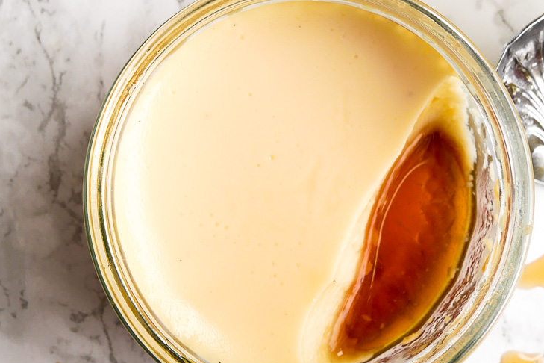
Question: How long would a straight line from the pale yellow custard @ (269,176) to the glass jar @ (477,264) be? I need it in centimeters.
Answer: 4.3 cm

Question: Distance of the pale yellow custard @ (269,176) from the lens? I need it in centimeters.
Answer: 19.6 cm

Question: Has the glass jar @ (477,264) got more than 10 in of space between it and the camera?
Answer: No

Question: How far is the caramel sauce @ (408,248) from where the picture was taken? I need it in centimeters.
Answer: 20.0 cm

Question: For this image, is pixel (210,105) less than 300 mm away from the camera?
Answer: Yes

